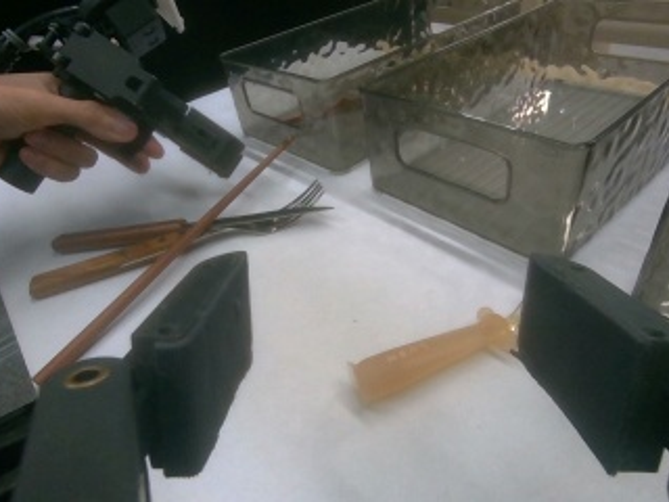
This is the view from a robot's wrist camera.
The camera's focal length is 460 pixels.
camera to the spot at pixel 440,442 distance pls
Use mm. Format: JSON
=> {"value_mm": 185}
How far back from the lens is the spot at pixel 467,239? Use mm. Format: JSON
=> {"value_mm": 282}
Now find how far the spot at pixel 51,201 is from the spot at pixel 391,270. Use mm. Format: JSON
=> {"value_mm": 314}
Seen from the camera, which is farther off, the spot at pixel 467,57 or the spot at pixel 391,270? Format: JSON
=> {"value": "spot at pixel 467,57"}
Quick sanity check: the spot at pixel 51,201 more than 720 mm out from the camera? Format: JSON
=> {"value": false}
